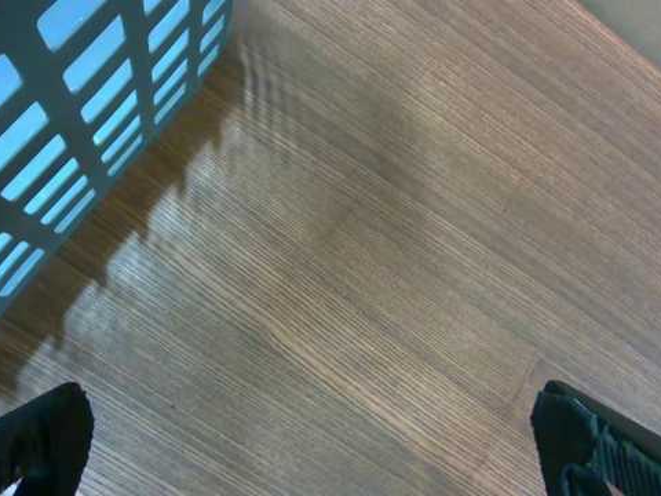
**Question:** Find the difference in distance from the camera, the spot at pixel (437, 128) versus the spot at pixel (196, 425). In centimeters, please. Roughly is fine.
**Answer:** 8 cm

**Question:** Next: depth of the spot at pixel (511, 210) minus depth of the spot at pixel (355, 431). In centimeters, please. Roughly is fine.
**Answer:** 6 cm

**Question:** What is the depth value of the spot at pixel (533, 298)? In centimeters, please. Roughly is fine.
**Answer:** 32 cm

**Question:** How distant is the spot at pixel (456, 328) from the spot at pixel (437, 128)? In centimeters, please. Roughly is fine.
**Answer:** 14 cm

**Question:** Taking depth into account, what's the distance between the spot at pixel (533, 298) and the spot at pixel (355, 431)? In centimeters, please. Roughly is fine.
**Answer:** 16 cm

